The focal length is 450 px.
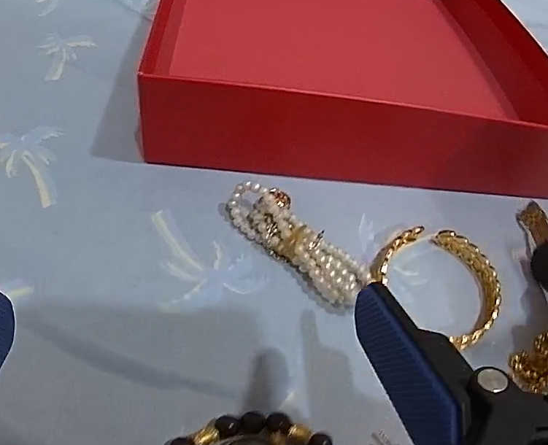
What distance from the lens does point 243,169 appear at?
0.200 metres

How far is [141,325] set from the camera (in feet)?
0.490

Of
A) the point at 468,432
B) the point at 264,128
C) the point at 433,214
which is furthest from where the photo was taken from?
the point at 433,214

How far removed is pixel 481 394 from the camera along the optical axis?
0.075 meters

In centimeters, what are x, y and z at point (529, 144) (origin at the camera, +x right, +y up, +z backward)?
(12.6, 3.2, -19.2)

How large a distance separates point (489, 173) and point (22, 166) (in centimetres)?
22.6

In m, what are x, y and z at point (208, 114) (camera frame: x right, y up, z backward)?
(-0.026, 0.043, -0.173)

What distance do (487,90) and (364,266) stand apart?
0.189 metres

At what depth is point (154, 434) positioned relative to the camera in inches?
5.03

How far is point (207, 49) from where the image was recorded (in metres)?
0.256

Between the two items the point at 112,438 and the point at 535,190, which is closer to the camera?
the point at 112,438

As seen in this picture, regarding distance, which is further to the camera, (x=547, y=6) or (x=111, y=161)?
(x=547, y=6)

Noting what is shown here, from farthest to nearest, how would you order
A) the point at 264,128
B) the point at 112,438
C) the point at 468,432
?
1. the point at 264,128
2. the point at 112,438
3. the point at 468,432

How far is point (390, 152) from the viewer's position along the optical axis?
0.193 m

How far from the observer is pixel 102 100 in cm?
21.7

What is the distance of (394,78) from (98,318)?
0.734ft

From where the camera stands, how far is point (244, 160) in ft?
0.641

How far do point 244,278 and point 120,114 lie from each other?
0.109 meters

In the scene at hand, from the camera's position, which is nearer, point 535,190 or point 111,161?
point 111,161

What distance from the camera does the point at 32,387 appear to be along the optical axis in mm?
126

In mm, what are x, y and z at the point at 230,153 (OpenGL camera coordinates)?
(-18, 30, -191)

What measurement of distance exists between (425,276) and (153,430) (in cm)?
12.2

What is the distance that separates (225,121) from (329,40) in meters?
0.148
